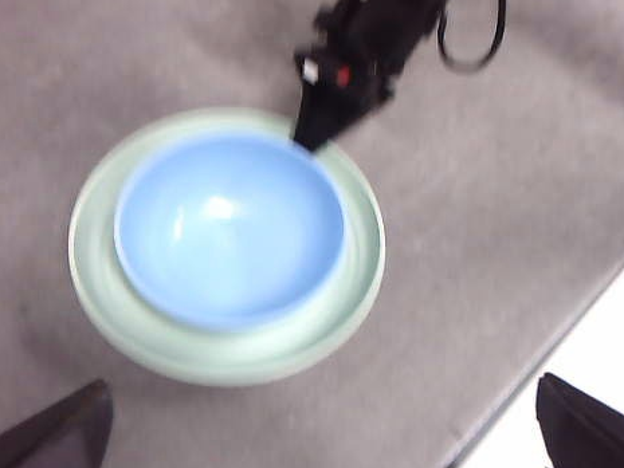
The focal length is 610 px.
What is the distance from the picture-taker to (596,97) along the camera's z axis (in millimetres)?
561

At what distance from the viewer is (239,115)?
50.0 cm

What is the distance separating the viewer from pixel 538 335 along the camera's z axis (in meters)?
0.416

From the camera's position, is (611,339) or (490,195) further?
(490,195)

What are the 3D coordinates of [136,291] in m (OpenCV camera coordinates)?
(-0.109, 0.036, 0.382)

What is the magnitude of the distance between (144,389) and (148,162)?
144 mm

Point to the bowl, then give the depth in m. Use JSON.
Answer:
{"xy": [230, 227], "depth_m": 0.428}

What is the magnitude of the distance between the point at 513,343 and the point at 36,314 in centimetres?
31.1

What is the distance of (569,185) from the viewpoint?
0.497 m

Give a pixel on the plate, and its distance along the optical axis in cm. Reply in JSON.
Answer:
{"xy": [130, 329], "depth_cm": 37.3}

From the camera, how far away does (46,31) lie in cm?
52.9

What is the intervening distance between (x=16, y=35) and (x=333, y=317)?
0.364m

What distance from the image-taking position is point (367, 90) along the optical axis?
42.4 cm

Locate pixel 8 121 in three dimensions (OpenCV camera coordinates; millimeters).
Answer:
(-229, -85, 471)

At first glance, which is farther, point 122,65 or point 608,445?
point 122,65

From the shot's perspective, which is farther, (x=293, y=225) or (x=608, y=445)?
(x=293, y=225)

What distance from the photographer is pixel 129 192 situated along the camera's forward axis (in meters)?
0.393

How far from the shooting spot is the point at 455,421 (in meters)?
0.376

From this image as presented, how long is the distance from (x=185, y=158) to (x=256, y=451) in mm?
193
